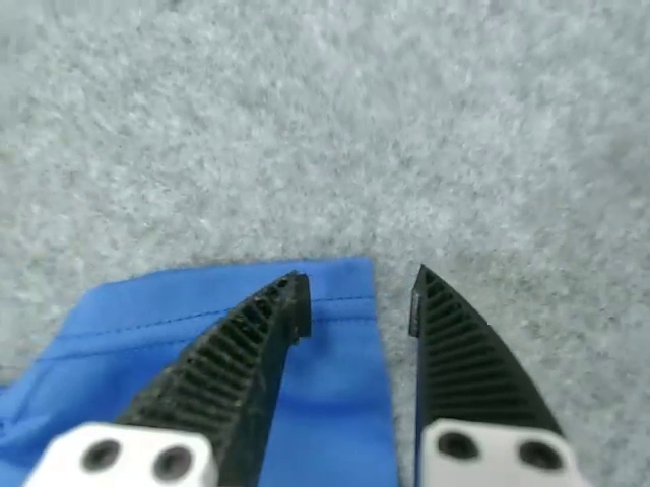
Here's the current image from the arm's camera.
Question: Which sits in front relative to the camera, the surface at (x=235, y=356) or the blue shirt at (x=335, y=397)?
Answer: The surface at (x=235, y=356), it seems.

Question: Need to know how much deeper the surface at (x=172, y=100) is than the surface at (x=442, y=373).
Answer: Around 5 centimetres, I think.

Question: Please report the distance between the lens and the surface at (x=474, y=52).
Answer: It's about 15 centimetres away.

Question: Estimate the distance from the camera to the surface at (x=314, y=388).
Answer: The depth is 14 centimetres.

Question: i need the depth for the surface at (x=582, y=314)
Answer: The surface at (x=582, y=314) sits about 15 centimetres away.

